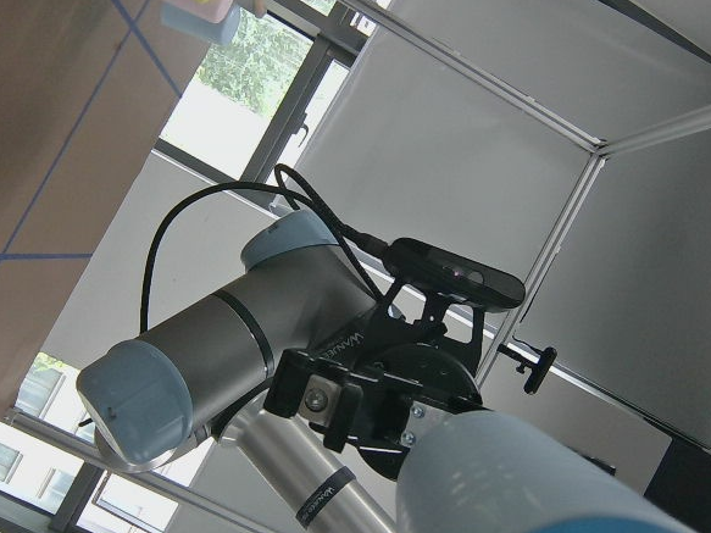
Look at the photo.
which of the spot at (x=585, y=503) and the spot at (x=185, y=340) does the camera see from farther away the spot at (x=185, y=340)
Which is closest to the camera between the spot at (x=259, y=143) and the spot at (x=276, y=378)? the spot at (x=276, y=378)
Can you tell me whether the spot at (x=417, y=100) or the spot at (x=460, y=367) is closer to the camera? the spot at (x=460, y=367)
